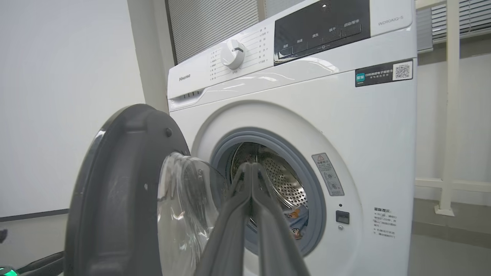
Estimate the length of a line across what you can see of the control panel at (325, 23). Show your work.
Physical size: about 14.9 cm
Edge pixels: (274, 39), (369, 11)
Apparent size = sqrt((369 - 274)^2 + (39 - 11)^2) = 99 px
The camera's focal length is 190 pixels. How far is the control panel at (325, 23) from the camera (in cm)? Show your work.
Depth = focal length * physical size / apparent size = 190 * 14.9 / 99 = 28.6 cm
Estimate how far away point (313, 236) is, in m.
0.373
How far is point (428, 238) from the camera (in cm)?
78.4
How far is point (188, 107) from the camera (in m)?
0.506
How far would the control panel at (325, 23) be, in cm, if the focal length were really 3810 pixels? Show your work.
Depth = focal length * physical size / apparent size = 3810 * 14.9 / 99 = 573.4 cm
